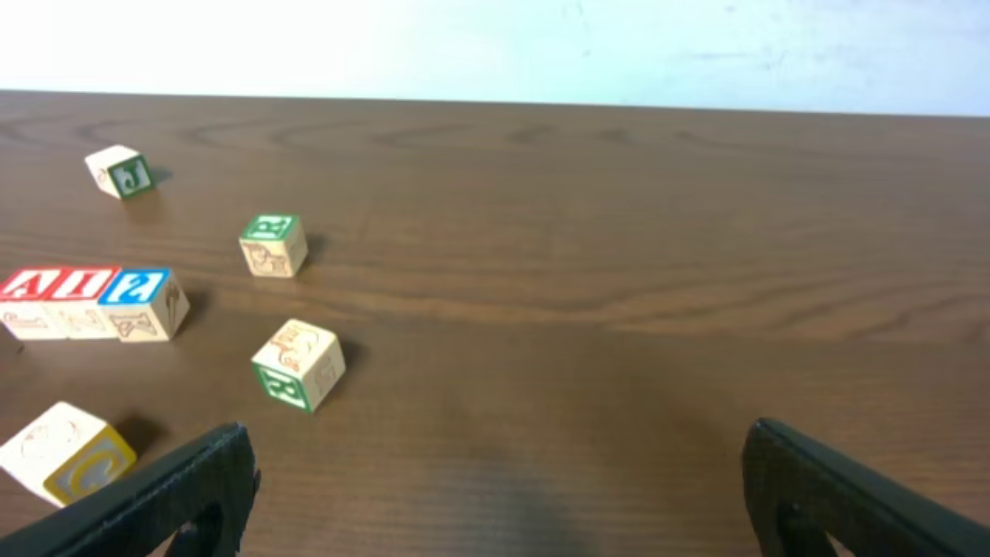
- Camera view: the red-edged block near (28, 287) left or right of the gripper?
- Left, no doubt.
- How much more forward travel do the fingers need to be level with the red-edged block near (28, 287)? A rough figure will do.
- 7 in or so.
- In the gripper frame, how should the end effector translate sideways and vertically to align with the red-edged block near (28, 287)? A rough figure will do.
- Shift 10 in to the left and 2 in down.
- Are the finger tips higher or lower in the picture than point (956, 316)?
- In the picture, the finger tips appear lower than point (956, 316).
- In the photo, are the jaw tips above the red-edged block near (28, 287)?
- No.
